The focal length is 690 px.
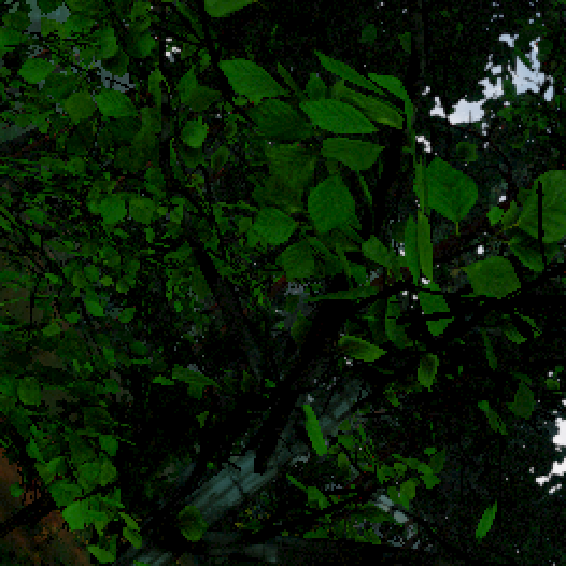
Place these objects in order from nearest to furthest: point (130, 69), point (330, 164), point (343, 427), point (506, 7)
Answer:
point (330, 164), point (130, 69), point (343, 427), point (506, 7)

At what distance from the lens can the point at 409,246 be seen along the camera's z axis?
3.09m

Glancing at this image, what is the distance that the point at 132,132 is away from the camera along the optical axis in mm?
5439

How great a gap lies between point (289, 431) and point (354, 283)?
4.03 ft

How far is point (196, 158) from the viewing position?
5368mm

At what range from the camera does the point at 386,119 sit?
2789 millimetres

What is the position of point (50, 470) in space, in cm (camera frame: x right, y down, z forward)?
(-103, 85, 343)

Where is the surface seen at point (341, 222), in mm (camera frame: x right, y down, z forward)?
(327, -324, 3594)

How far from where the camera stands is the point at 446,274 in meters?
43.3

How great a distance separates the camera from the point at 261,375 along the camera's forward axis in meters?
5.21

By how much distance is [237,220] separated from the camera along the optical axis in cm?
981

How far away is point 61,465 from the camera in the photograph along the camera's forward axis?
11.5ft

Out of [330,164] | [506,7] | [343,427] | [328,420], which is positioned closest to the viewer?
[330,164]

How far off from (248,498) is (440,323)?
232cm

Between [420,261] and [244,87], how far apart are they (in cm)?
119

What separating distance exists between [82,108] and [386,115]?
3.25 meters

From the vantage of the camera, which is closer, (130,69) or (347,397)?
(347,397)

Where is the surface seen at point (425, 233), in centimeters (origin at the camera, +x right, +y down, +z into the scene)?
(61, -21, 283)

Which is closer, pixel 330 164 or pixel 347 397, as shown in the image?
pixel 330 164

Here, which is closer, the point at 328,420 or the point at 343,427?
the point at 328,420

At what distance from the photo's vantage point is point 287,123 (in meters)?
3.37

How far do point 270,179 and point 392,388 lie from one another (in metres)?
1.92

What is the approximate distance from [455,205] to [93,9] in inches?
135
